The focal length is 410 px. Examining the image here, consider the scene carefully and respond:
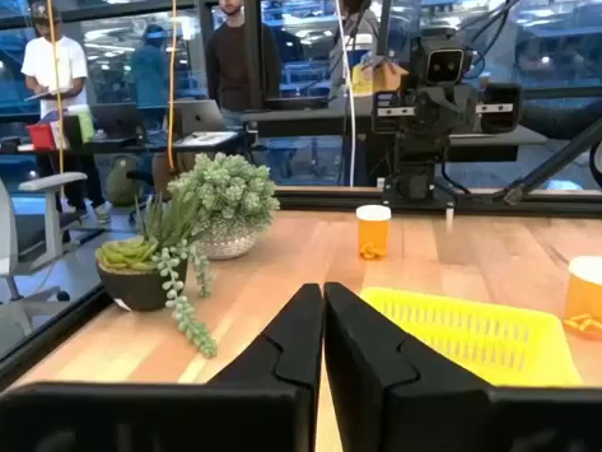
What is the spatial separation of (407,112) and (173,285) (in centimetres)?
36.8

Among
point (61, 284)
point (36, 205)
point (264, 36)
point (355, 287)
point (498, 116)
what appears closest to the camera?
point (355, 287)

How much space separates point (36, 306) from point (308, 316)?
78.97 inches

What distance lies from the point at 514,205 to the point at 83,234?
2.715 meters

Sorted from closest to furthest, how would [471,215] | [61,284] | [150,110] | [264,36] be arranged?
[471,215], [264,36], [61,284], [150,110]

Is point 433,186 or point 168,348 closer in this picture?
point 168,348

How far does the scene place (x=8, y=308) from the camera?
1689 mm

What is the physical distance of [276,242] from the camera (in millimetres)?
641

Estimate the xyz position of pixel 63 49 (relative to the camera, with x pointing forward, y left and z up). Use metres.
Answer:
(2.518, 1.501, 1.115)

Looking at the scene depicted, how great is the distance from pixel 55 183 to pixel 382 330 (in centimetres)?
172.3

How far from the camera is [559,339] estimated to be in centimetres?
30.4

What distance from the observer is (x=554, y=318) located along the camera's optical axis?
321mm

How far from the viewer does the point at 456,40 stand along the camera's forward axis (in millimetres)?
568

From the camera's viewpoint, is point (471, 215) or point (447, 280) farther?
point (471, 215)

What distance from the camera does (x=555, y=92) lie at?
9.303 ft

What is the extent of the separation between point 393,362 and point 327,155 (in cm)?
120.0

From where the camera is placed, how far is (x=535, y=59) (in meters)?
2.783

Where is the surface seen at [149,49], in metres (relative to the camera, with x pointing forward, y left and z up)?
(3.130, 1.173, 1.367)

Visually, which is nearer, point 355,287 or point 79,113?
point 355,287

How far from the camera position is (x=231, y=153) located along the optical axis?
2070mm

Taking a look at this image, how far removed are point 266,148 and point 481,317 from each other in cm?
102.6

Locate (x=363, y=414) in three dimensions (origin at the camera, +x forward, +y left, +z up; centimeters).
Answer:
(7.1, -1.1, -3.2)

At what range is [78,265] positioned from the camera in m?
2.288
